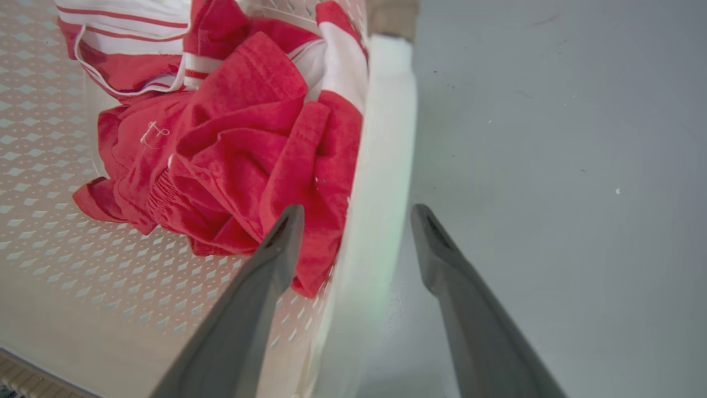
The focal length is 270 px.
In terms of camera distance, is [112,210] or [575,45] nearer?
[575,45]

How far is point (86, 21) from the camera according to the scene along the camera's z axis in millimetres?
213

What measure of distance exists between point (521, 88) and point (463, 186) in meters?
0.09

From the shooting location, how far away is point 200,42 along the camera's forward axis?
166 mm

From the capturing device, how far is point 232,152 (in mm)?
158

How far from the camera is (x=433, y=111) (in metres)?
0.22

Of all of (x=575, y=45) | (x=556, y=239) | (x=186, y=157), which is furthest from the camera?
(x=556, y=239)

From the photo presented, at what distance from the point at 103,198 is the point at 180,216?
125 mm

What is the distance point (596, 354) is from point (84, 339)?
1.357 ft

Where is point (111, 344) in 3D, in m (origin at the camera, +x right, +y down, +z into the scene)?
(-0.146, 0.090, 0.158)

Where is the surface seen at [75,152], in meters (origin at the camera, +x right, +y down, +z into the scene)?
(-0.264, -0.041, 0.249)

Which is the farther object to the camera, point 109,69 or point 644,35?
point 109,69

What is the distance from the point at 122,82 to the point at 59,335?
0.19 meters

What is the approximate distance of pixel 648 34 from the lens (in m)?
0.18

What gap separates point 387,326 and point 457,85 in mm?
235

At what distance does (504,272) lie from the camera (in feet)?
0.80

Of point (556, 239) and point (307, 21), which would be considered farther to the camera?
point (556, 239)

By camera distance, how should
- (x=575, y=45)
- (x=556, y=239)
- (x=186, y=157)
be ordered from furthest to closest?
1. (x=556, y=239)
2. (x=575, y=45)
3. (x=186, y=157)

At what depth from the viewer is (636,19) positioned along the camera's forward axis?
176 millimetres

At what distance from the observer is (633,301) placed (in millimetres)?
232

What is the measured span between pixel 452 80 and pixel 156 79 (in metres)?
0.23

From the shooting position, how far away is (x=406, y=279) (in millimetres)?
261

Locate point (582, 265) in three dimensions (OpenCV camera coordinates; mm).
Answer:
(201, 60, 231)
